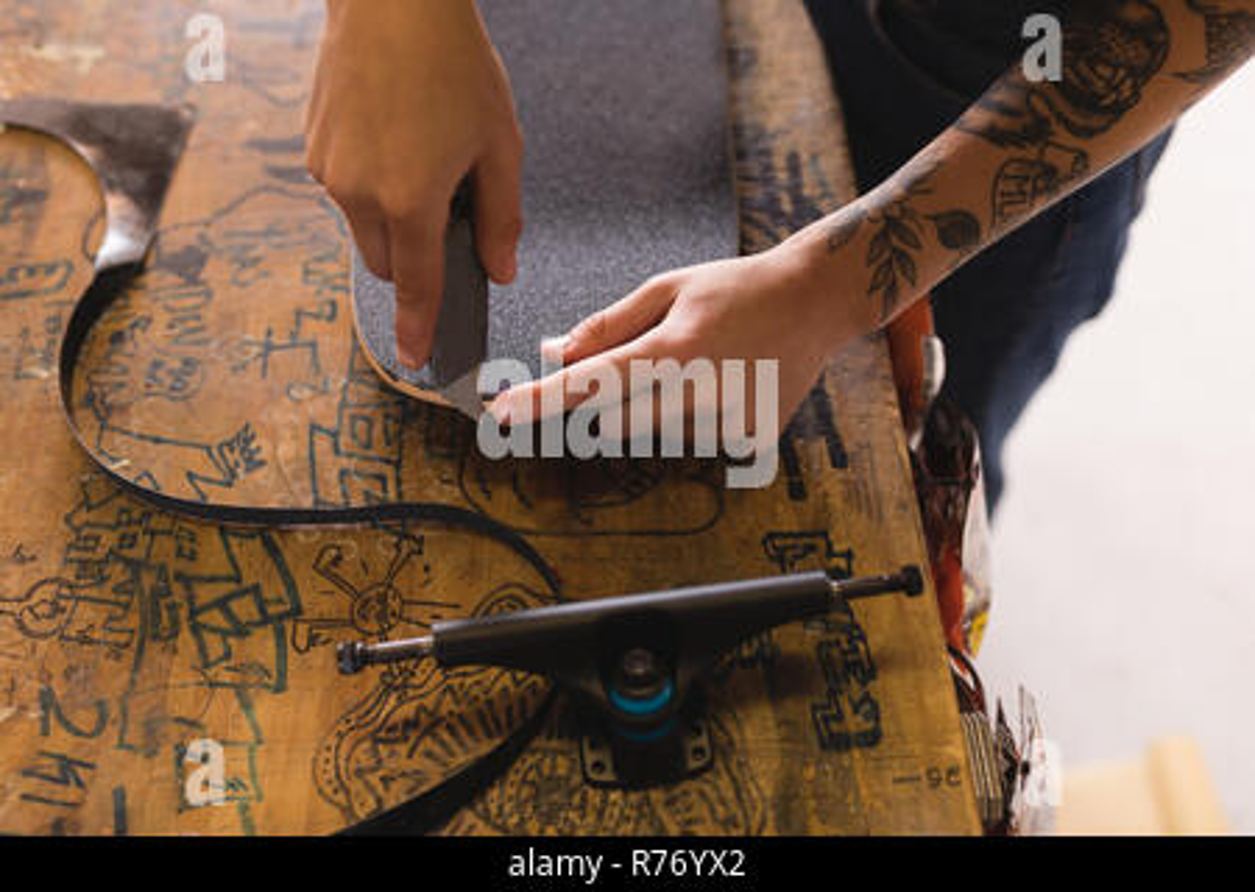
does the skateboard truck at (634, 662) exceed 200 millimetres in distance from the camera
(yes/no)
yes
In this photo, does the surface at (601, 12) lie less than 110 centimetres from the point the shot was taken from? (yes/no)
yes
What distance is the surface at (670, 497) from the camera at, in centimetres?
approx. 63.3 centimetres
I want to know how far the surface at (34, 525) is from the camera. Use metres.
approx. 0.632 metres
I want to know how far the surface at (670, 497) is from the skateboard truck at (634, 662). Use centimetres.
approx. 9.7 centimetres
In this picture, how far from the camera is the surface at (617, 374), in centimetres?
approx. 60.5 centimetres
